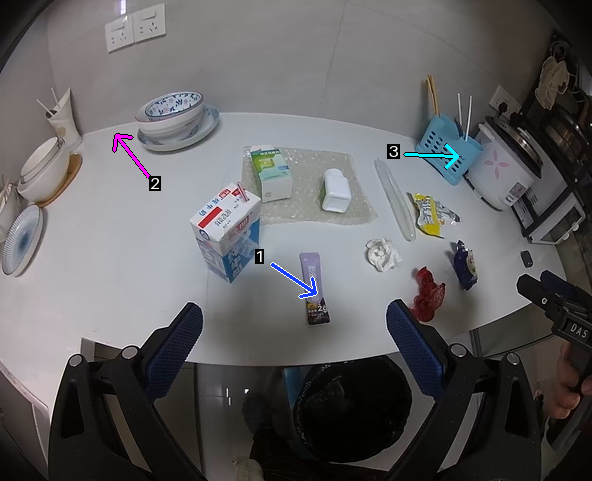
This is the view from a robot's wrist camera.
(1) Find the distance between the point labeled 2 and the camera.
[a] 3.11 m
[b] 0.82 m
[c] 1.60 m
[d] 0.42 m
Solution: d
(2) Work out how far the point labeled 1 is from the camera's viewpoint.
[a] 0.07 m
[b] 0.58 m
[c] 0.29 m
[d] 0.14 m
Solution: c
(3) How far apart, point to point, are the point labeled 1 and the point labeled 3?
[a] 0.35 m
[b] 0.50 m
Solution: b
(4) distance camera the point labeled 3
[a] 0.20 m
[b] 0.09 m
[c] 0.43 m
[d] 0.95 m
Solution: c
